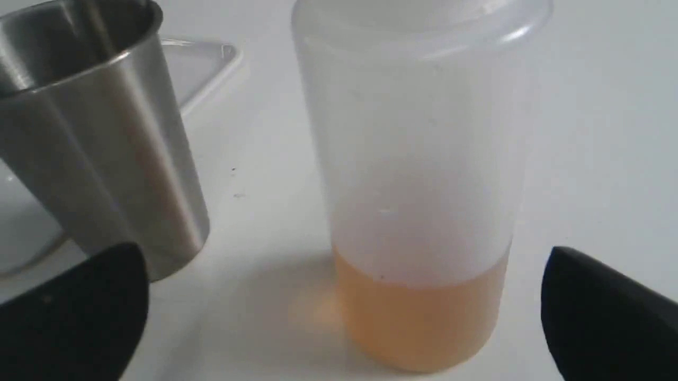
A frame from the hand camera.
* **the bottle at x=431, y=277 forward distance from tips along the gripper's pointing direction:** 3.4 cm.
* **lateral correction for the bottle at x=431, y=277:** Right.
